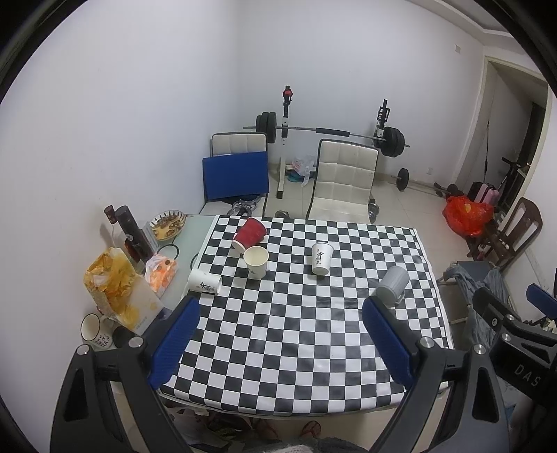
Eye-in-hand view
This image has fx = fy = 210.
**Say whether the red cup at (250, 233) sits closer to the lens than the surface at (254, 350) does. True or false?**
false

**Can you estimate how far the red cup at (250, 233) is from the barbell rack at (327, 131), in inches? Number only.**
64.8

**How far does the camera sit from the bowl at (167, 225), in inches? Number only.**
32.1

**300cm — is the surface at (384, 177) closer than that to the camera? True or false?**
true

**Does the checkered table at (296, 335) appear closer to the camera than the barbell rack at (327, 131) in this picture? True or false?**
true

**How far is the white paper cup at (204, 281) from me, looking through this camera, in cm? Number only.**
58.9

